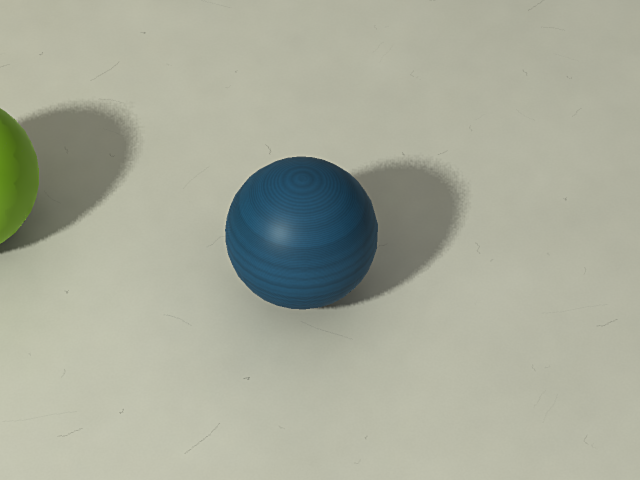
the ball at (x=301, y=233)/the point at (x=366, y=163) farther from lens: The point at (x=366, y=163)
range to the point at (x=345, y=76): 67 centimetres
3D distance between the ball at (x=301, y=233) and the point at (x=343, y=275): 2 centimetres
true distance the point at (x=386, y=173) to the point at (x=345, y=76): 6 centimetres
